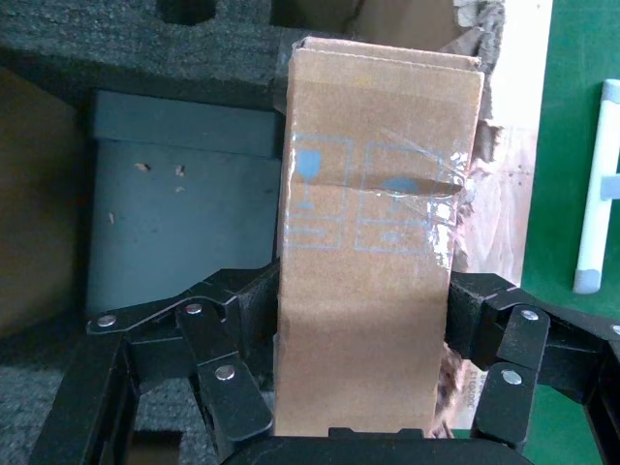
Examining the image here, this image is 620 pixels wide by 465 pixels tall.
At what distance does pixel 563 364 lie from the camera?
10.2 centimetres

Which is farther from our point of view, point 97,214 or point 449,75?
point 97,214

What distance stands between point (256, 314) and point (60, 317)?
1.153 feet

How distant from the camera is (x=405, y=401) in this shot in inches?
5.19

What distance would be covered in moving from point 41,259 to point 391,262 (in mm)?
355

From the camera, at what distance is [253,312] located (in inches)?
4.89

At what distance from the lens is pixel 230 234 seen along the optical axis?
1.335 feet

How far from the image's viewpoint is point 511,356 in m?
0.09

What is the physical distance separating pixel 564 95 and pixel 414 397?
1.116 feet

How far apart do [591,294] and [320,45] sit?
15.16 inches

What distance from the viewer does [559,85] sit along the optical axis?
0.36 m

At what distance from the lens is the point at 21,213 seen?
34.6 cm

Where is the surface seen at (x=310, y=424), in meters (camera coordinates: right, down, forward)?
(0.000, 0.061, 0.133)

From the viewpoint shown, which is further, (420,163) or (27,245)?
(27,245)

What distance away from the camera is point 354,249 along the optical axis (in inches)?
4.89

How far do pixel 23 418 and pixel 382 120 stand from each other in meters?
0.34

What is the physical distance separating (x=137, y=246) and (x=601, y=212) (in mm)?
423

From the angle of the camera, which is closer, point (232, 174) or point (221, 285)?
point (221, 285)

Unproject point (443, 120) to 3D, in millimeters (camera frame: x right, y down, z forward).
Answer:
(38, -31, 117)

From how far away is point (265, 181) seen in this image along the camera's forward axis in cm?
40.3

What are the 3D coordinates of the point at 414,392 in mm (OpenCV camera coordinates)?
(33, 51, 131)
